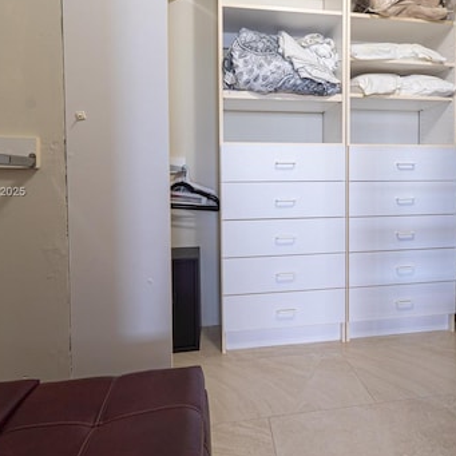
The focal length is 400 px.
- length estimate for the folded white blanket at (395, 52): 46 centimeters
